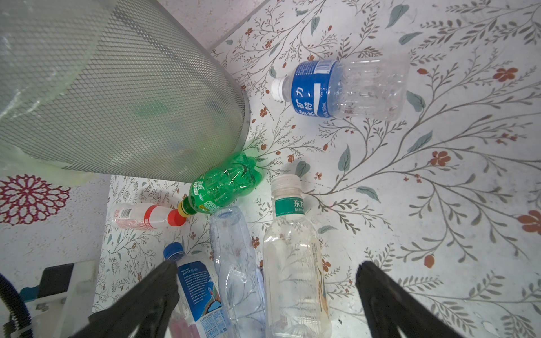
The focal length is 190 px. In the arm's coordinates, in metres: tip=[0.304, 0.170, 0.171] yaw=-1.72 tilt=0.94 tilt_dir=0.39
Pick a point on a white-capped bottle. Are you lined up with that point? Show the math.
White-capped bottle: at (292, 264)
Where the gripper would land if it went straight down: (347, 249)
Error right in the image ≈ -0.044 m
Error up in the image ≈ -0.013 m
Image right, in the arm's axes = (cos(yaw), sin(yaw)) = (cos(-1.72), sin(-1.72)) = (-0.149, -0.989)
Image up, in the arm's axes = (-sin(yaw), cos(yaw)) = (0.989, -0.149)
Move = error right * image right + error up * image up = -0.044 * (-0.149, -0.989) + (-0.013) * (0.989, -0.149) = (-0.006, 0.045) m
Target = tip + move = (0.304, 0.170) + (-0.006, 0.045) = (0.298, 0.215) m
Distance to move = sqrt((-0.006)^2 + 0.045^2) = 0.045 m
Lined up (within 0.02 m)? 0.045 >= 0.02, so no
